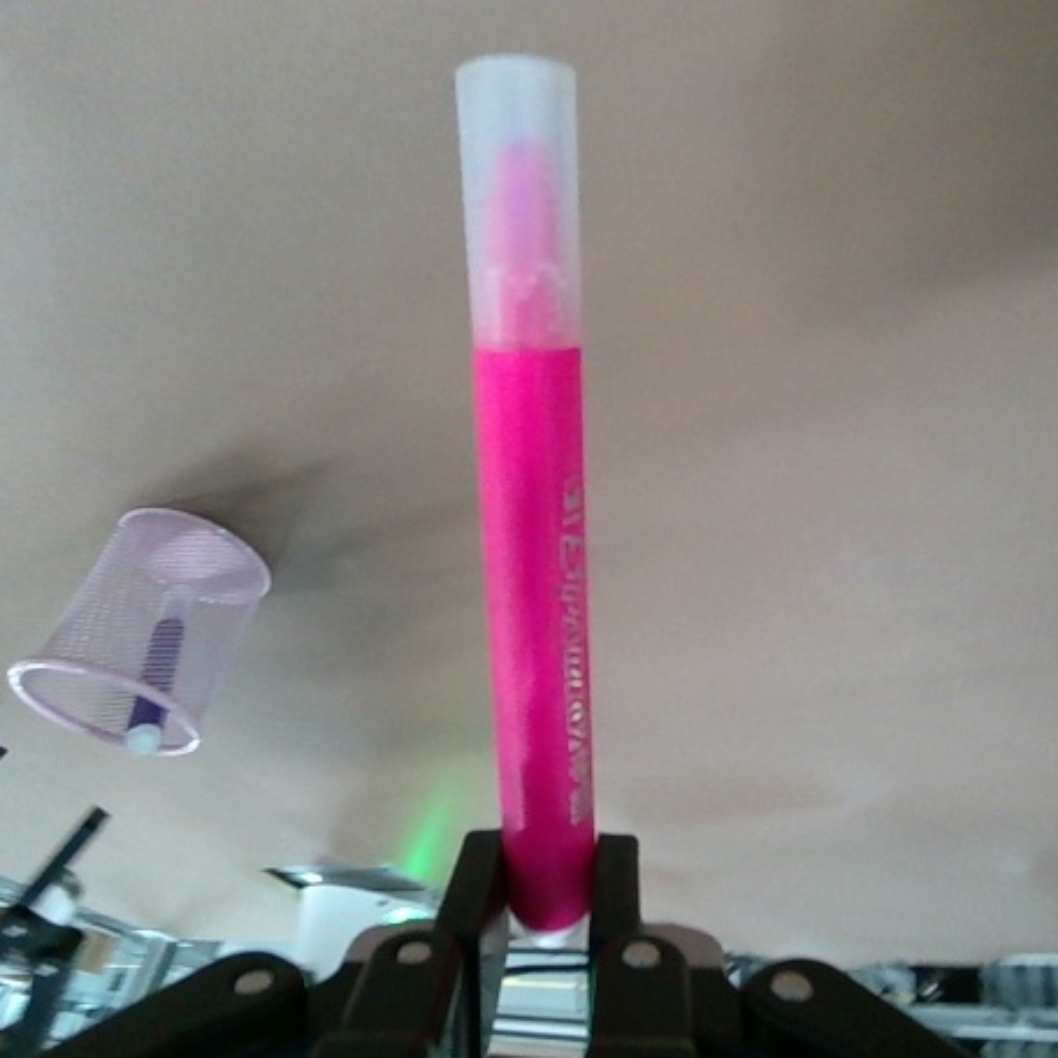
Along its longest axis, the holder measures 13 cm.
